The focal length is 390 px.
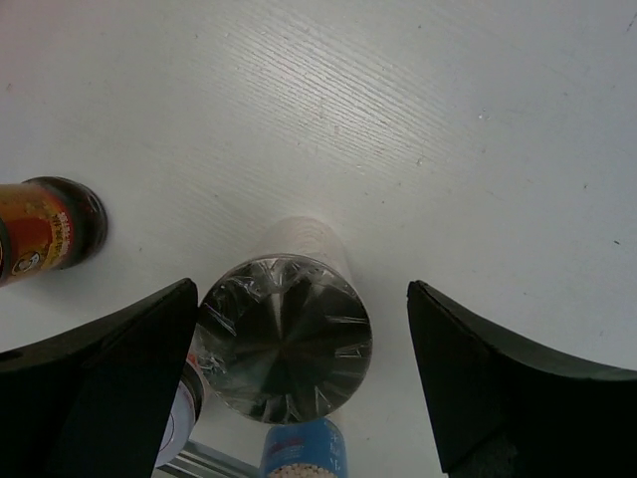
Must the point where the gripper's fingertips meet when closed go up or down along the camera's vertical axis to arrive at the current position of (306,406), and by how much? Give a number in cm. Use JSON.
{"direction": "down", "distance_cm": 4.6}

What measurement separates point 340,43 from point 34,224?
0.728ft

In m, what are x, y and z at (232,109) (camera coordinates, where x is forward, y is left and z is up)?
(0.274, 0.061, 0.096)

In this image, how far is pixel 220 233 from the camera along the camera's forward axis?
291 mm

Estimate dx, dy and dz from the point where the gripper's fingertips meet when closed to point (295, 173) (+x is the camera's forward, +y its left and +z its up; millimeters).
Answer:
(133, 11, 68)

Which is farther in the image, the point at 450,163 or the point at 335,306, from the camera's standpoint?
the point at 450,163

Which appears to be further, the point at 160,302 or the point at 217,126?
the point at 217,126

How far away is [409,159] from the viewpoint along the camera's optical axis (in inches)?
11.09

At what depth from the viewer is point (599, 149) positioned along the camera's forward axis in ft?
0.923

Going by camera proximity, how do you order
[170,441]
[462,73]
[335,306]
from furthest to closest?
[462,73] → [170,441] → [335,306]

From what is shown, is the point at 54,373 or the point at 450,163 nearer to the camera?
the point at 54,373

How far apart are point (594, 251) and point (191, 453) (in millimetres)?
363

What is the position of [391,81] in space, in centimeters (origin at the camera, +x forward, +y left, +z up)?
(27.1, -5.1, 11.4)

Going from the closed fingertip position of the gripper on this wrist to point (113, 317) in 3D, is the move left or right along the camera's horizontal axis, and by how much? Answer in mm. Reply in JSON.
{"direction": "left", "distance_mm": 47}

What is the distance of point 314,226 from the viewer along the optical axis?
274 mm

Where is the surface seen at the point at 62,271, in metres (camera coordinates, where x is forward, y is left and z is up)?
(0.295, 0.196, -0.020)

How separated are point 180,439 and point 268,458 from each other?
0.197 feet

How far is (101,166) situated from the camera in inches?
11.05

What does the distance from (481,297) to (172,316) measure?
0.817ft

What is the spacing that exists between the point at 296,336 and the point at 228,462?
24.8 centimetres

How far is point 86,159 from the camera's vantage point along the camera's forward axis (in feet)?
0.917

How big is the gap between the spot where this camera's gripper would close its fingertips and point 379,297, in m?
0.162

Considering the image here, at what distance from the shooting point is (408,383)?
0.315 m

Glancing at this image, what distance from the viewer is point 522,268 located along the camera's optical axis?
0.976 feet

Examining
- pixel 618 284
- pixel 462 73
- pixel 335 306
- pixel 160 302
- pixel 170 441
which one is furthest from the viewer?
pixel 618 284

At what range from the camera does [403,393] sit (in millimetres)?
317
